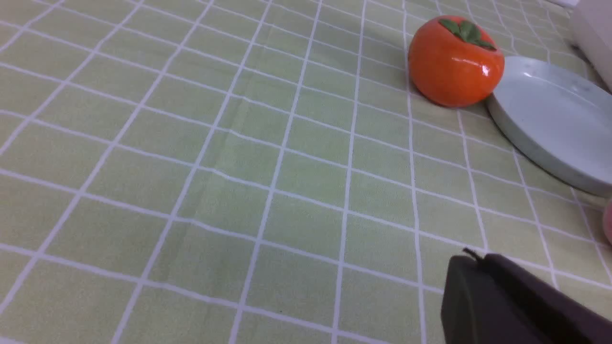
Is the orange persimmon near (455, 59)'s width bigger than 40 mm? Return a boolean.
True
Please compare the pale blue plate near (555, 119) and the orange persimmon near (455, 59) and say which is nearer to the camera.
orange persimmon
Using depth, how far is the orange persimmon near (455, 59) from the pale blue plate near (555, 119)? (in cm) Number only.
15
